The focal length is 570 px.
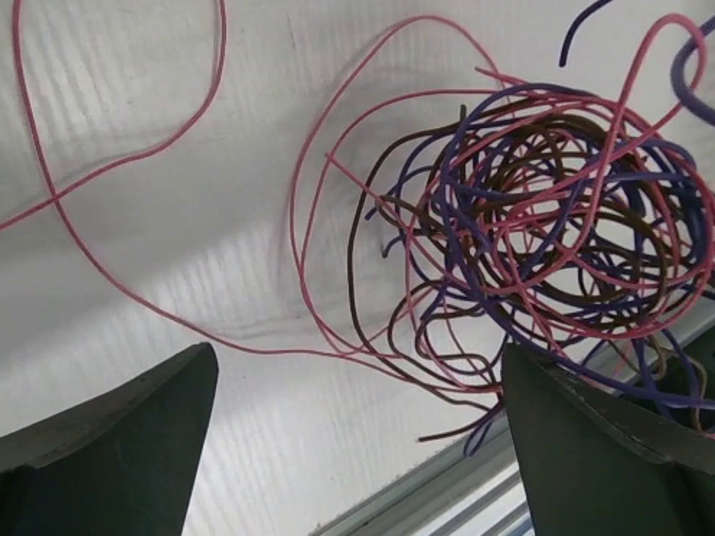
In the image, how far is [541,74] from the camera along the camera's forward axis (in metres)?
0.253

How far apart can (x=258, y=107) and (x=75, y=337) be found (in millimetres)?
91

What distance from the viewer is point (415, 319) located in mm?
246

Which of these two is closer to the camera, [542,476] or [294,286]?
[542,476]

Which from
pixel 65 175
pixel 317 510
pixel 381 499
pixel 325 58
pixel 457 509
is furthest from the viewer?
pixel 457 509

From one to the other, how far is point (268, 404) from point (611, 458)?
0.150m

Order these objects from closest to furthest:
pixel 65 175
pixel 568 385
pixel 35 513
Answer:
pixel 35 513 < pixel 568 385 < pixel 65 175

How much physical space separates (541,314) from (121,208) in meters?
0.125

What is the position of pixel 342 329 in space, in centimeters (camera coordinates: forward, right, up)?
(22.4, -0.8, -2.5)

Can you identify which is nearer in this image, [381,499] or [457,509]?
[381,499]

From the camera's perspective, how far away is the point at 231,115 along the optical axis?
17.8 centimetres

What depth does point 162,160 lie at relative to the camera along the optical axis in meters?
0.169

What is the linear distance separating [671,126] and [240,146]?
0.263 meters

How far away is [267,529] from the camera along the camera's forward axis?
230 mm

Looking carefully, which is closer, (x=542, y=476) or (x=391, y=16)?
(x=542, y=476)

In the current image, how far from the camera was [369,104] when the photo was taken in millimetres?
205

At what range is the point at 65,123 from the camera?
5.99 inches

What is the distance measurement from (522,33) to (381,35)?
74 millimetres

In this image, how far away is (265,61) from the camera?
0.180 metres

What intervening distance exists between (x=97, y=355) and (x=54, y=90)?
77 mm

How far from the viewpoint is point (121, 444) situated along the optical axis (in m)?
0.093

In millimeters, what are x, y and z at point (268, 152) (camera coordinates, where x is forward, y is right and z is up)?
(187, -30, 38)

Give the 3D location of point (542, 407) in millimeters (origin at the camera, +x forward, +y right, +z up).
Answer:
(117, 38, -29)
